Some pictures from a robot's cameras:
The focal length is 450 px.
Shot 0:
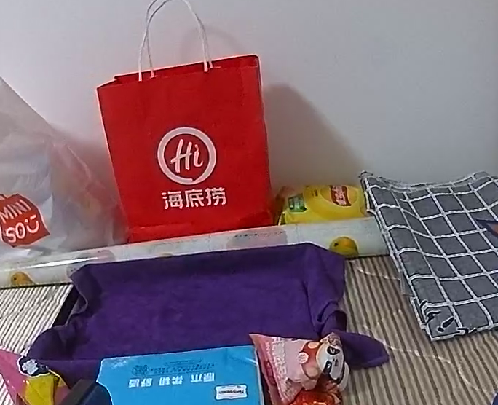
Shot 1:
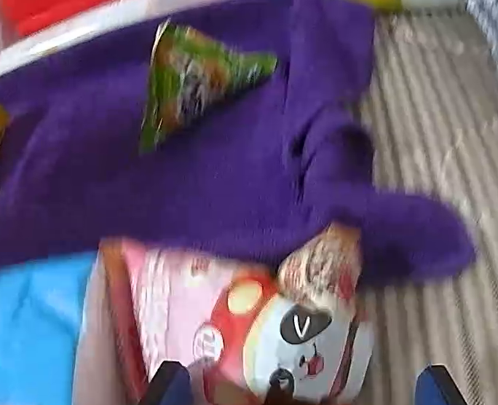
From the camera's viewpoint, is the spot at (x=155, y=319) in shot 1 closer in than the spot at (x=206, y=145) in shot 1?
Yes

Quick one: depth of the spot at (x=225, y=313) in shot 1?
Approx. 12.5 centimetres

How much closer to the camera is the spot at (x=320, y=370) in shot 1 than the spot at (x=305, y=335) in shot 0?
35.9 centimetres

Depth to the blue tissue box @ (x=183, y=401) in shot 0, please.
Approx. 34.6 centimetres

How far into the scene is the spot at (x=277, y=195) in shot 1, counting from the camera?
Approx. 19.9 centimetres

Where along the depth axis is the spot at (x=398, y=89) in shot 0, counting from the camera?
Approx. 71.2 centimetres

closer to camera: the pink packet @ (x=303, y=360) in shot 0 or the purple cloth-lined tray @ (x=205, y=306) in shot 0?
The pink packet

